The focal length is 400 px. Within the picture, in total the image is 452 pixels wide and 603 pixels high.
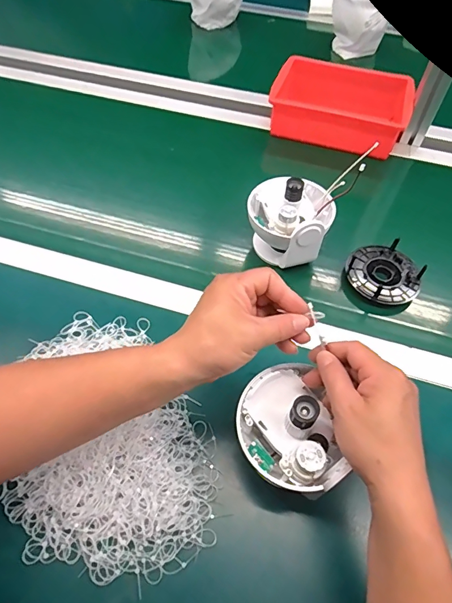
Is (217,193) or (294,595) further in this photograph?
(217,193)

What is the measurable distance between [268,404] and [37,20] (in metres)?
1.716

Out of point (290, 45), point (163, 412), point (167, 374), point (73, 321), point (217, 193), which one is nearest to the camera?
point (167, 374)

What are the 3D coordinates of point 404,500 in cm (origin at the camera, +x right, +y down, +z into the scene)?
(12.2, 13.7, 27.4)

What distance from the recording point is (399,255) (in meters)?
0.568

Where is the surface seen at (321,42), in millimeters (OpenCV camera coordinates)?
(261, -706, 1090)

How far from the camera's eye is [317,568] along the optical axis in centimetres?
37.6

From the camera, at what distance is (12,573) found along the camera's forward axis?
1.184 ft

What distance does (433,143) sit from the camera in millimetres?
756

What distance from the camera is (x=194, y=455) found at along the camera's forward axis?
0.421 meters

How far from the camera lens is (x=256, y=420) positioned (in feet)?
1.260

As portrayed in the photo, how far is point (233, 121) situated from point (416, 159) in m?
0.368

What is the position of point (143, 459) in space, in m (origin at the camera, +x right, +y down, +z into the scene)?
(-0.083, 0.159, 0.402)

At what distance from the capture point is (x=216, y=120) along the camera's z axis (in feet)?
2.825

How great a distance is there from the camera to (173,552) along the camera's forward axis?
0.375 m

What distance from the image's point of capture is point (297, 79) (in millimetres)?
781

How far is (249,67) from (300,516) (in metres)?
1.118

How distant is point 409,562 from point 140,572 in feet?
0.779

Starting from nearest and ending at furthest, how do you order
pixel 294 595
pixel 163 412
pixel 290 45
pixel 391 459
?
pixel 391 459 < pixel 294 595 < pixel 163 412 < pixel 290 45

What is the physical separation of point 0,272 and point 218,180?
546 mm

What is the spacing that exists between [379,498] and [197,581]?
0.196 meters

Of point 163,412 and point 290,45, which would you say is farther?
point 290,45

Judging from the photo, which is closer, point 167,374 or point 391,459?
point 391,459
